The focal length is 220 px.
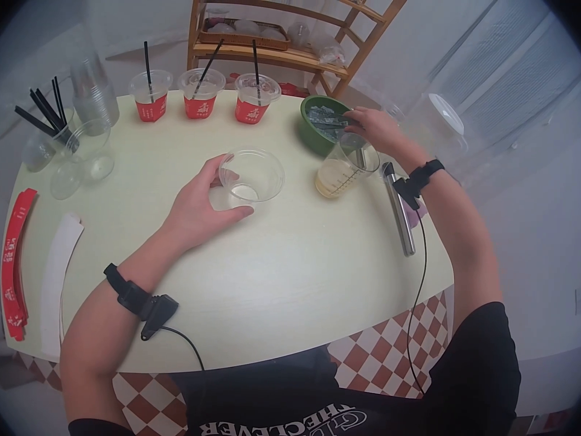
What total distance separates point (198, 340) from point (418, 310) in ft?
4.768

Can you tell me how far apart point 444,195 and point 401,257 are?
0.202m

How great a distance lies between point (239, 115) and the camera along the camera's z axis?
44.0 centimetres

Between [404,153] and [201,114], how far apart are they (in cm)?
41.6

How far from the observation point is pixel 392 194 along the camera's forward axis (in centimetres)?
51.7

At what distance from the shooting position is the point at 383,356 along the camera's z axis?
1054 mm

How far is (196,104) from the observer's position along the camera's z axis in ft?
1.255

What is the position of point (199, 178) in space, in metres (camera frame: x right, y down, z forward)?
(-0.131, -0.058, 0.302)

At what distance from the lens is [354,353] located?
102.8 cm

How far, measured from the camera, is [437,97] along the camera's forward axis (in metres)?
0.398

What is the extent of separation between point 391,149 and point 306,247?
24.7 centimetres

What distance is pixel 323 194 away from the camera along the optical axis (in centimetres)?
45.0

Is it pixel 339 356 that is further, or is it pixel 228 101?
pixel 339 356

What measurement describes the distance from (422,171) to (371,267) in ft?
0.701

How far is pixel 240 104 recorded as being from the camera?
0.420 metres

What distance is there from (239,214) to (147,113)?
305mm

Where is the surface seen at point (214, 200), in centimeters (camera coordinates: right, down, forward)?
(-13.1, -3.1, 36.8)

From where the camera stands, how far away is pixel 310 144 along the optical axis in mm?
498

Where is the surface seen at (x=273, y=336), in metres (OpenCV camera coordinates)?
(-0.026, 0.187, 0.317)
